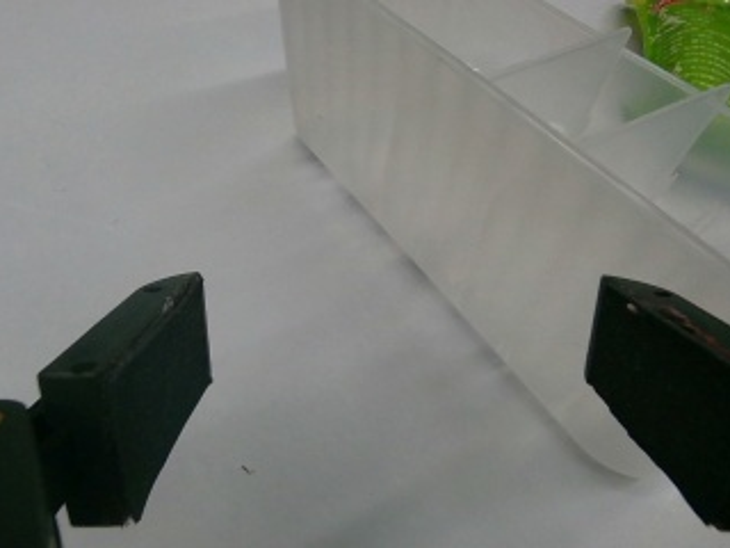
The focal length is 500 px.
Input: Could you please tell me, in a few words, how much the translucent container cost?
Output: Sorry, the photo can't show that.
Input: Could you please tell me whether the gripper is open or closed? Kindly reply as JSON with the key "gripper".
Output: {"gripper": "open"}
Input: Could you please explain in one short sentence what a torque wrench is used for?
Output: A torque wrench is used to tighten a bolt or nut to a specific torque.
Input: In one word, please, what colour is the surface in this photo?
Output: White
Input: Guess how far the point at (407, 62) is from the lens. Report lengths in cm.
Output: 14.9 centimeters
